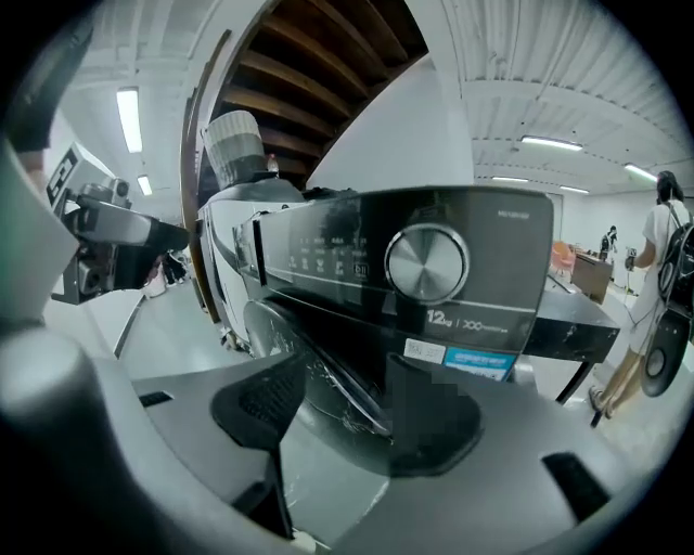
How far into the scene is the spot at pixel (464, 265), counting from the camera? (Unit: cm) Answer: 10 centimeters
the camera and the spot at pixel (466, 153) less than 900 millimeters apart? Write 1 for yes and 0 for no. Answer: 0
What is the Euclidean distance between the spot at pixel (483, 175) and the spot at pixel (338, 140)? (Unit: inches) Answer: 201 inches
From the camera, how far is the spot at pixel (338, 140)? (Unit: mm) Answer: 1498 millimeters
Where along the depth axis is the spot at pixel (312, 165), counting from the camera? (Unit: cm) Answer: 175 centimeters
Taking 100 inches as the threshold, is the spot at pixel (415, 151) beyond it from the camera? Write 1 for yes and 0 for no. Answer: 0
